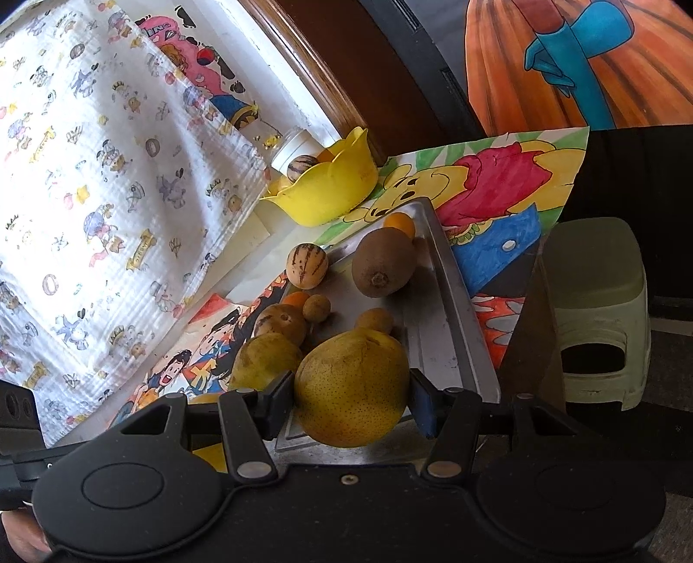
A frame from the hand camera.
Between the point at [154, 364] and the point at [461, 106], the one closer to the camera is the point at [154, 364].
From the viewpoint of this photo, the point at [118, 315] is 42.6 centimetres away.
From the camera, the point at [380, 77] is more distant than the point at [361, 514] by 51.0 centimetres.
Comparing the point at [134, 270] and the point at [248, 254], the more distant object is the point at [248, 254].
